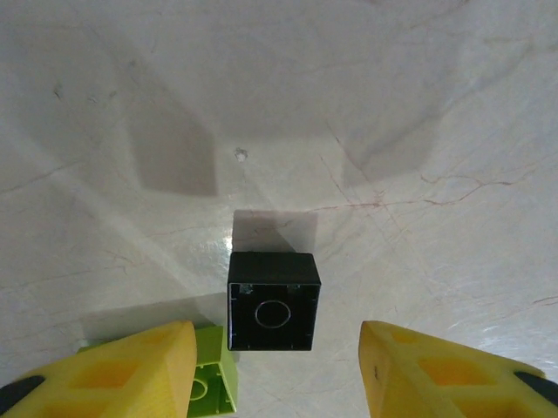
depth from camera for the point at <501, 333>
Close to 0.16 m.
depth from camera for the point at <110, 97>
Close to 0.11 m.
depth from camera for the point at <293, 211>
Close to 0.13 m.
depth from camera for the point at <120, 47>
Close to 0.10 m.
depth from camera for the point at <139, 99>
Close to 0.11 m.
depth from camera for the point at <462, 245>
Close to 0.14 m.
